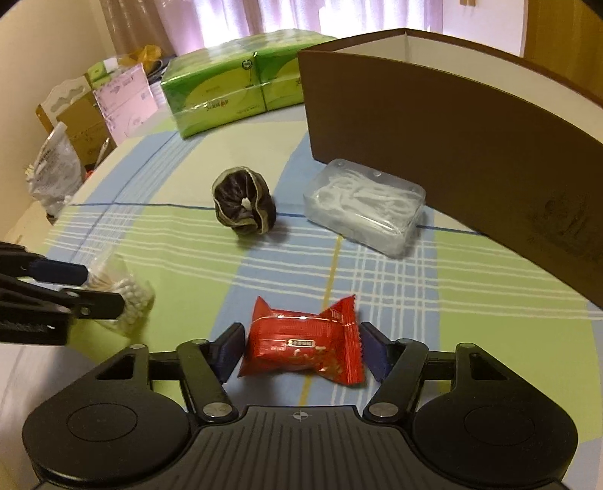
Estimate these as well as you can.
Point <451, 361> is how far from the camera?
roughly 8.0cm

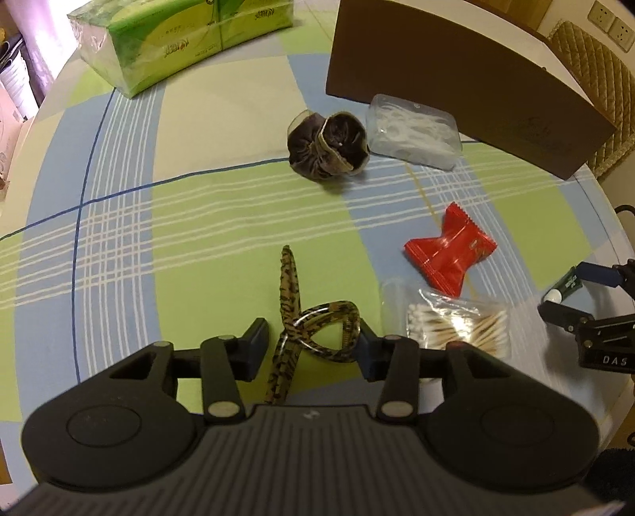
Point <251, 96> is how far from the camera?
roughly 26.2cm

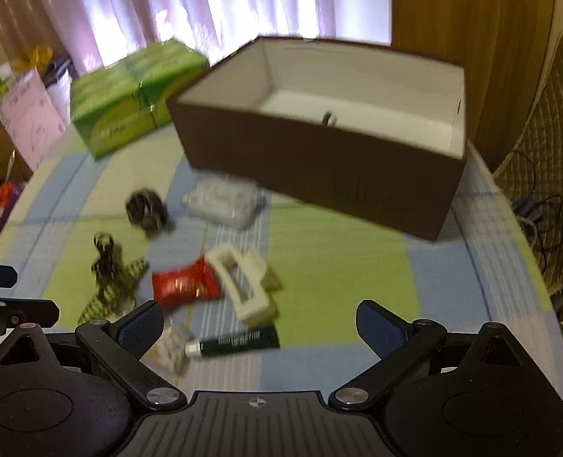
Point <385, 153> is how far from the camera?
roughly 26.9cm

